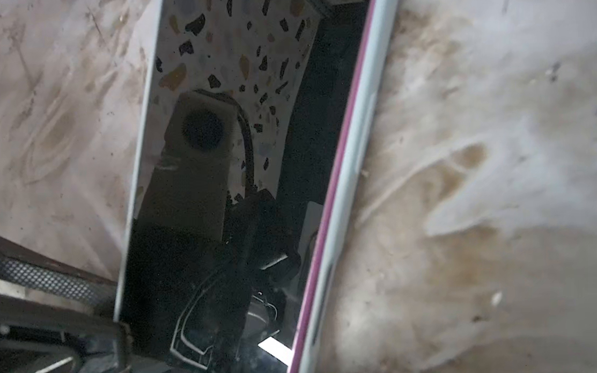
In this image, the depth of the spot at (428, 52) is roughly 9 centimetres.
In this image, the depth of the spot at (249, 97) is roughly 10 centimetres.
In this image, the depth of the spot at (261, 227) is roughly 10 centimetres.
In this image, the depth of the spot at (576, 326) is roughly 7 centimetres.
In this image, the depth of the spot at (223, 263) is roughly 10 centimetres.
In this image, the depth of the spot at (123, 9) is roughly 14 centimetres.
